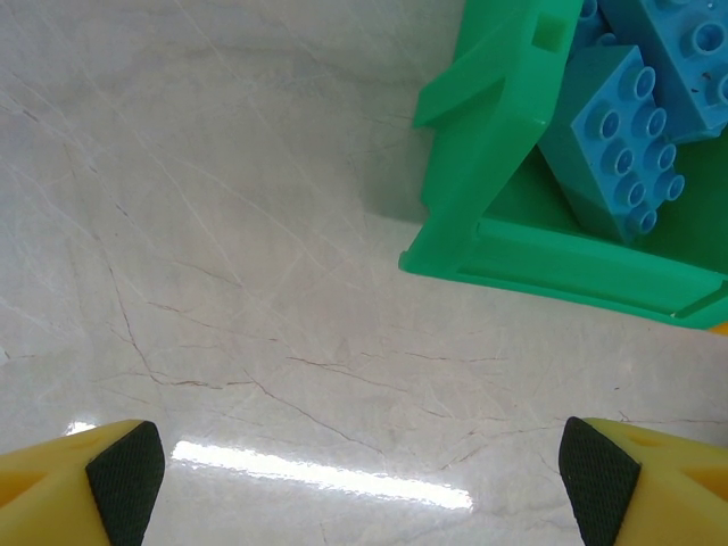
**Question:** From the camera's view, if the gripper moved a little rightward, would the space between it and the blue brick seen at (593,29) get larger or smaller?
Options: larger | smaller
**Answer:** smaller

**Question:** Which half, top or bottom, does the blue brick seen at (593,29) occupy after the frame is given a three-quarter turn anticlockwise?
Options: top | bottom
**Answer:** bottom

